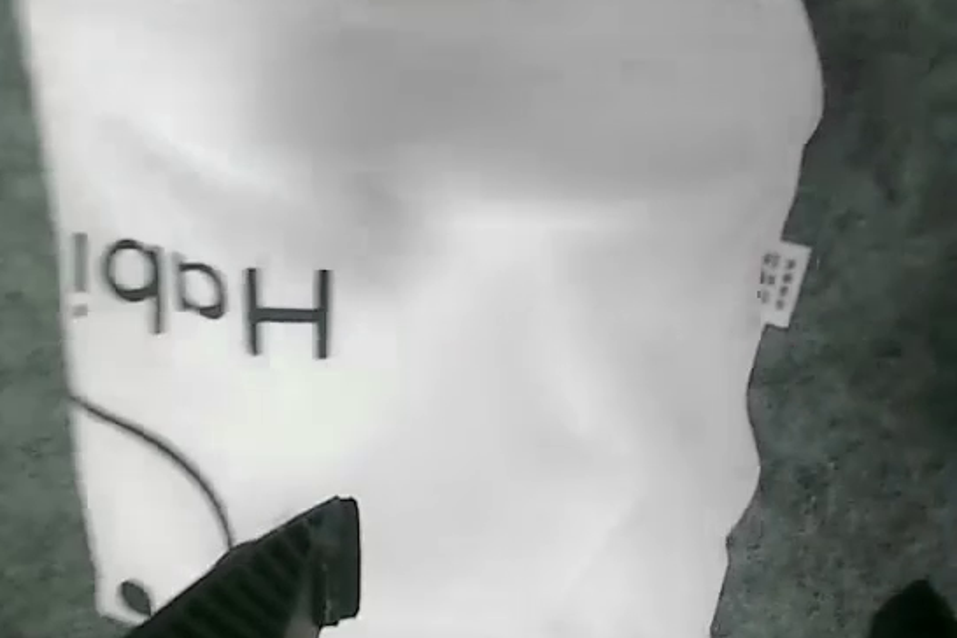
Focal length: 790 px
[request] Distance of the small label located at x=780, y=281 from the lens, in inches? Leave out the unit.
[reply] 6.8
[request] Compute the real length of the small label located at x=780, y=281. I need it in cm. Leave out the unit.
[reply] 1.8
